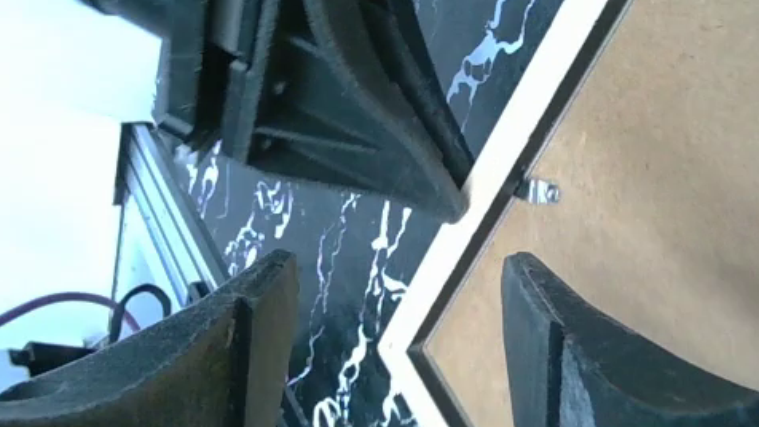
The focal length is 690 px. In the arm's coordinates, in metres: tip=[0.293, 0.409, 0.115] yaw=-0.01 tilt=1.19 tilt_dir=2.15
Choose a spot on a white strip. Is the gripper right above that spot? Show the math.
White strip: pixel (423, 295)
Spot straight below the gripper: (646, 244)
Gap right in the image ≈ -0.101 m
Gap up in the image ≈ -0.026 m
Image right, in the arm's axes = (cos(yaw), sin(yaw)) = (cos(-0.01), sin(-0.01)) = (1.000, -0.010)
Image up, in the arm's axes = (-sin(yaw), cos(yaw)) = (0.010, 1.000)
Move = gap right × image right + gap up × image up = -0.101 × (1.000, -0.010) + (-0.026) × (0.010, 1.000) = (-0.101, -0.025) m
New position = tip + move = (0.293, 0.409) + (-0.101, -0.025) = (0.192, 0.384) m
Distance to move = √((-0.101)² + (-0.025)²) = 0.104 m
Lined up (within 0.02 m)? 0.104 ≥ 0.02, so no
